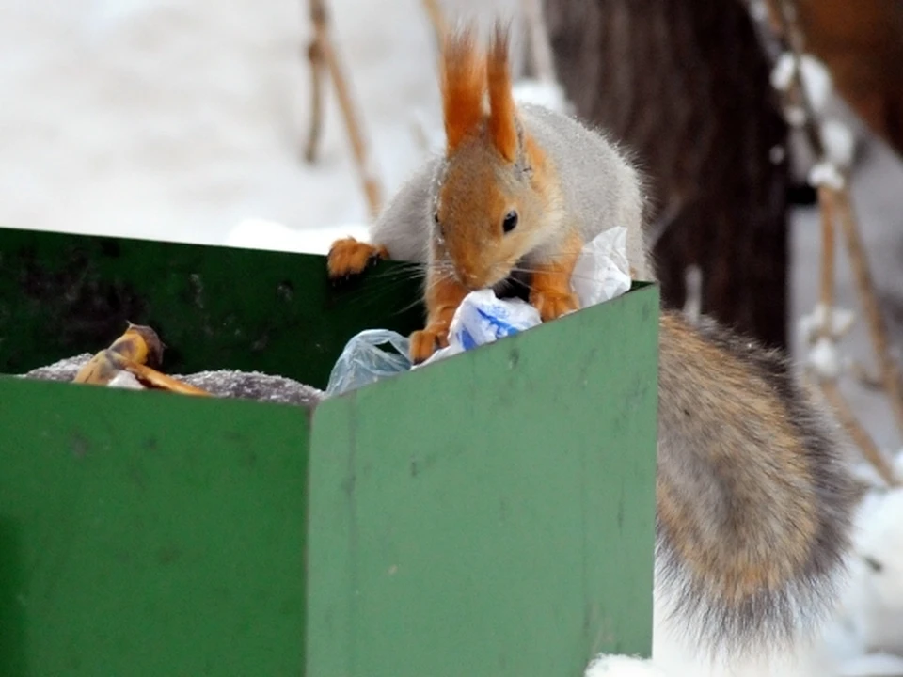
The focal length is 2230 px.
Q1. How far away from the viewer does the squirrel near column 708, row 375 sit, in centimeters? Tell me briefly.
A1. Estimated at 101.9 cm.

